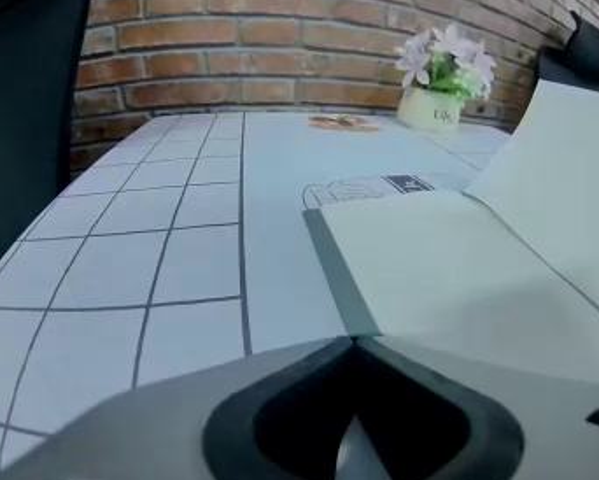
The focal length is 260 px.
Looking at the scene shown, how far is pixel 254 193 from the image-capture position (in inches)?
9.03

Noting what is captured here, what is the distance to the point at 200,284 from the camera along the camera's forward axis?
148mm

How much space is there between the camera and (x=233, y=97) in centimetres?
49.4

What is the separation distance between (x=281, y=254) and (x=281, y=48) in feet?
1.558

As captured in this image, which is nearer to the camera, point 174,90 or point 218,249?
point 218,249

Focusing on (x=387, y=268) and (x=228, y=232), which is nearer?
(x=387, y=268)

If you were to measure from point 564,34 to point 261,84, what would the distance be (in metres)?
0.956

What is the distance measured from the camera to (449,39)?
0.300 metres

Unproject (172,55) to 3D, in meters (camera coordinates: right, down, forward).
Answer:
(-0.260, -0.344, 0.425)

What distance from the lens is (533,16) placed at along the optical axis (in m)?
0.393

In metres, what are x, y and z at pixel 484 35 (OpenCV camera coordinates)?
(0.448, -0.512, 0.439)

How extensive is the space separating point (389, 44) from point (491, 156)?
0.339 m

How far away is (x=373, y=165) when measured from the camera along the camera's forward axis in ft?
0.937

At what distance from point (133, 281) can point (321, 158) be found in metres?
0.226

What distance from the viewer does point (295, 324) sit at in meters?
0.128

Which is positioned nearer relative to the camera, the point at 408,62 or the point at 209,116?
the point at 408,62

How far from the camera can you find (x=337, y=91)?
20.19 inches

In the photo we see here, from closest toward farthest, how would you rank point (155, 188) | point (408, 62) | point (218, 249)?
point (218, 249) < point (155, 188) < point (408, 62)

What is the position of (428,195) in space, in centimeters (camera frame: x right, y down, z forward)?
(11.6, -3.9, 21.7)

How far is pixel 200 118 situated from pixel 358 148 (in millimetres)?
298

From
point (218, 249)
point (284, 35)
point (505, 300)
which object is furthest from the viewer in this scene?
point (284, 35)

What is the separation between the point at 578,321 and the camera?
108mm

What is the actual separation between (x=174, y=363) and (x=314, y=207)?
14.6 cm
